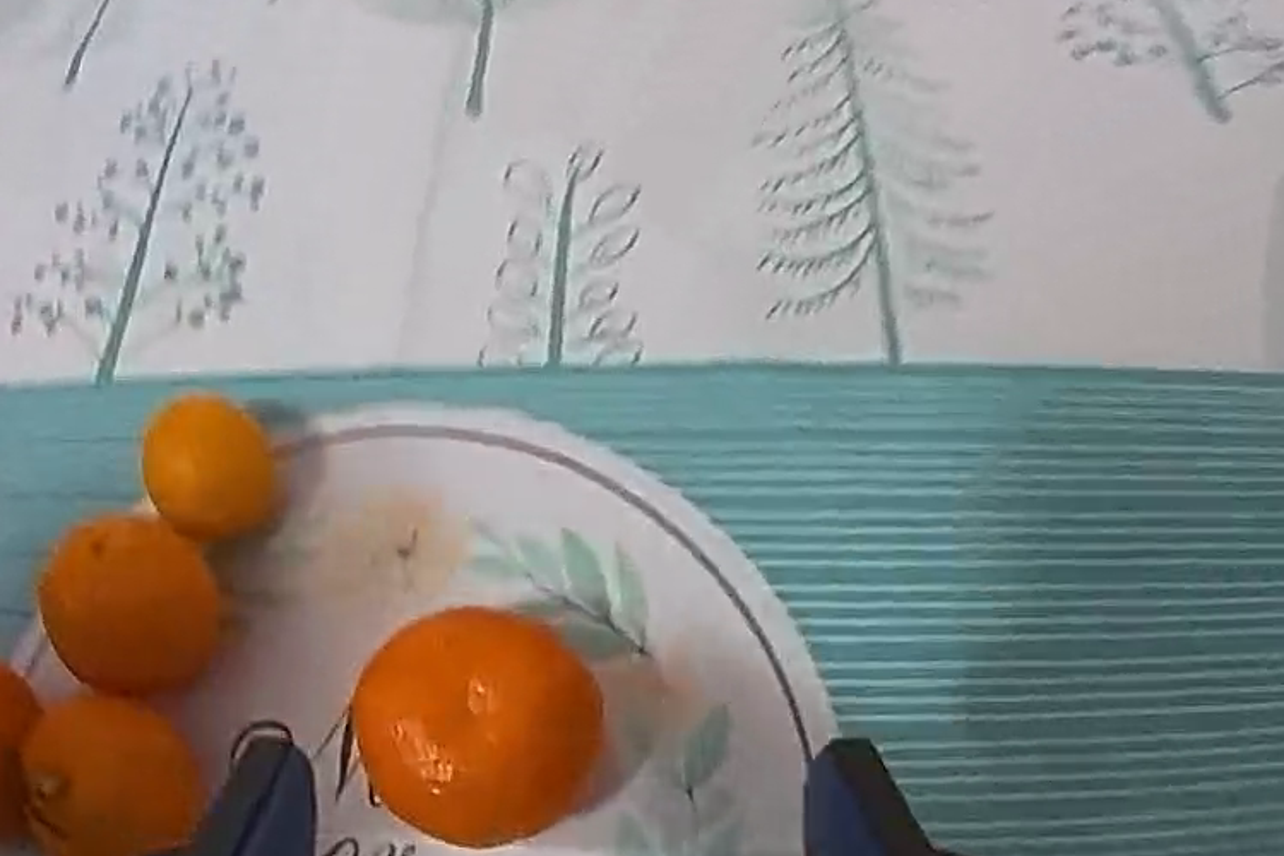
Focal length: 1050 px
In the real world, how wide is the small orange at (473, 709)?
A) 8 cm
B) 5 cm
B) 5 cm

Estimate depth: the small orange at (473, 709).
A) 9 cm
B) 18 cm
B) 18 cm

